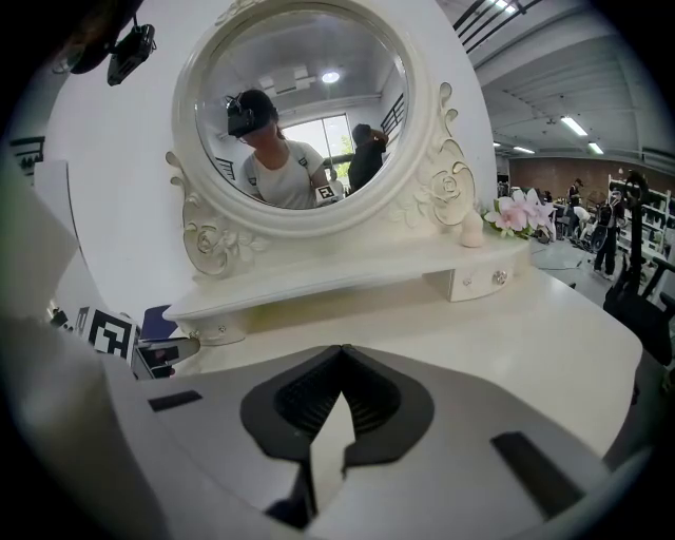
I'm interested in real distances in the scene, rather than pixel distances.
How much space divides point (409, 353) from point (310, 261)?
0.768 ft

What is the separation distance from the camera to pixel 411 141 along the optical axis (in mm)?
226

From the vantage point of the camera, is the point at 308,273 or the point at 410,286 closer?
the point at 308,273

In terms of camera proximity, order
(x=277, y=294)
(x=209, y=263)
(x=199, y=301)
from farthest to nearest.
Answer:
(x=209, y=263) > (x=199, y=301) > (x=277, y=294)

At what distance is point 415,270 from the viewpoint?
206 millimetres

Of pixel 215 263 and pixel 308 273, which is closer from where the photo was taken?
pixel 308 273

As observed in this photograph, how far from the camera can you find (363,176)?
0.290 metres

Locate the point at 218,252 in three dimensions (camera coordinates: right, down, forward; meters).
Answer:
(-0.259, -0.033, 0.288)

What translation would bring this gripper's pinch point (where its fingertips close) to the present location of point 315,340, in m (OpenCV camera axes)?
(-0.034, 0.063, 0.136)

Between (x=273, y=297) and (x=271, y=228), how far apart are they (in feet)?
0.443

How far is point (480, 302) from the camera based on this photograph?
0.740 ft

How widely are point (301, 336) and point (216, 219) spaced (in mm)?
285

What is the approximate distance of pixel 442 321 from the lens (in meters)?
0.219

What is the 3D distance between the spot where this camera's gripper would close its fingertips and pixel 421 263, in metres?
0.174

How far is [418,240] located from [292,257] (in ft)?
0.844

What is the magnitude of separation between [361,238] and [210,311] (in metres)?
0.293

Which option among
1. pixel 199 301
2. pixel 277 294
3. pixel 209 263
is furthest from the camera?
pixel 209 263

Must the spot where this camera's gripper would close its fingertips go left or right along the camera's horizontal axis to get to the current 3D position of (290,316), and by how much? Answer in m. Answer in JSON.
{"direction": "left", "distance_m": 0.094}

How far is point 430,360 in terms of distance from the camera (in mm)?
171

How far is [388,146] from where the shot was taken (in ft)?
0.857

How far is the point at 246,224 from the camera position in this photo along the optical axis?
0.269 m

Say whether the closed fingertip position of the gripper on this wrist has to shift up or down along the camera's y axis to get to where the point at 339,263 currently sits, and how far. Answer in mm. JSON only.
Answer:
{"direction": "up", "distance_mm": 62}

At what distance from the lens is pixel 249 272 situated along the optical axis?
12.64 inches

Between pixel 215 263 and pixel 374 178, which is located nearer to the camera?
pixel 374 178

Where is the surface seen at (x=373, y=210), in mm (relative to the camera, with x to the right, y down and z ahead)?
(59, -105, 275)

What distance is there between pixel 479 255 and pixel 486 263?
3.3cm

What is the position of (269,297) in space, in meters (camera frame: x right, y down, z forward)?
(-0.103, 0.042, 0.214)
